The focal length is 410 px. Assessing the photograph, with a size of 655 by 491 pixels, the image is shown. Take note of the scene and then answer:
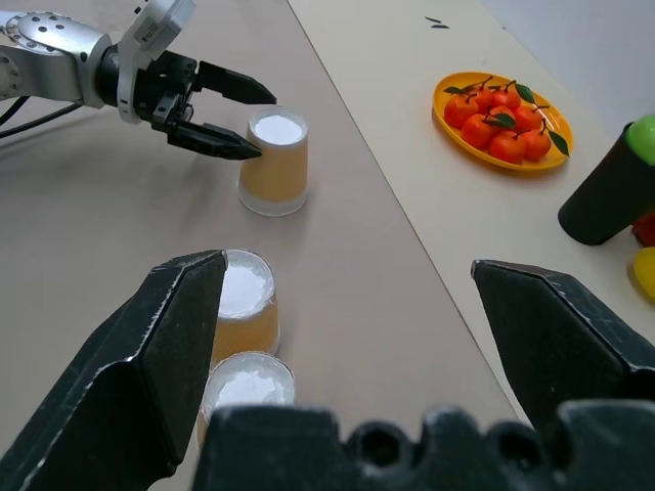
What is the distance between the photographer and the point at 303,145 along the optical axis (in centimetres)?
36.1

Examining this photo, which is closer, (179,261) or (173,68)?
(179,261)

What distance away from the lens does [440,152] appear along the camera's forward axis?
0.52m

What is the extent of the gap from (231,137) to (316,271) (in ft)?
0.46

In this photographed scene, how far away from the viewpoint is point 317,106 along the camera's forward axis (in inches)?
20.69

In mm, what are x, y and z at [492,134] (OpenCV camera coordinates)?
(214, -136, 502)

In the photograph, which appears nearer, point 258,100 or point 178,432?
point 178,432

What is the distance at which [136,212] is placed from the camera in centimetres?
37.3

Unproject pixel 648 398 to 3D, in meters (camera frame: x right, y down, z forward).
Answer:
(0.048, 0.023, 0.058)

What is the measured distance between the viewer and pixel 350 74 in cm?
58.9

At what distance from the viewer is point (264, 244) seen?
38.0 centimetres

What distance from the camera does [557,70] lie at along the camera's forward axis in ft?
2.21

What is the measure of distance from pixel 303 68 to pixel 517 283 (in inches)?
22.10

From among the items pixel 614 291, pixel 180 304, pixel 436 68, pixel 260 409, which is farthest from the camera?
pixel 436 68

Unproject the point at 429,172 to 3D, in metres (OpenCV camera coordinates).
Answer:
(0.131, -0.086, 0.490)

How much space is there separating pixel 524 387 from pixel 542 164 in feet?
1.69

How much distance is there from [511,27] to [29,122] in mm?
784

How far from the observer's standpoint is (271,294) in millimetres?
259

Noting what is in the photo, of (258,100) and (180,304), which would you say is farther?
(258,100)

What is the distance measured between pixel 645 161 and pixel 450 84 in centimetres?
28.0

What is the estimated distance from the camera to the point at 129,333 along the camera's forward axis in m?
0.06

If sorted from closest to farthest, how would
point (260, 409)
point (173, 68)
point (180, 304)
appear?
point (260, 409) < point (180, 304) < point (173, 68)

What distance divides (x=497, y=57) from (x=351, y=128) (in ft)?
1.24
